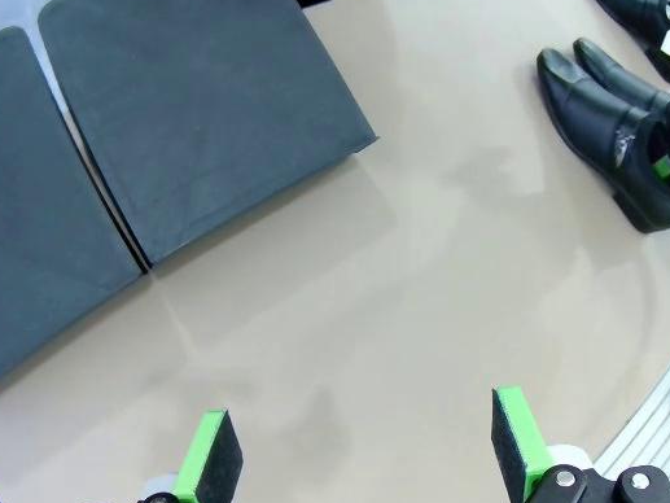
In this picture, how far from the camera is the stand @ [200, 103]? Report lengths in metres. Roughly 0.350 m.
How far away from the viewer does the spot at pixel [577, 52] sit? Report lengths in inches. Roughly 22.0 in.
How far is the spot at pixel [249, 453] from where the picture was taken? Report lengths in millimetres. Roughly 358 mm.
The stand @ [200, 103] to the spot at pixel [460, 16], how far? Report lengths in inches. Roughly 15.4 in.
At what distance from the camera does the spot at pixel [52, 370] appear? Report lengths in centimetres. Roughly 34.4 cm.
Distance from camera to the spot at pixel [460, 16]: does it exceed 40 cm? Yes.
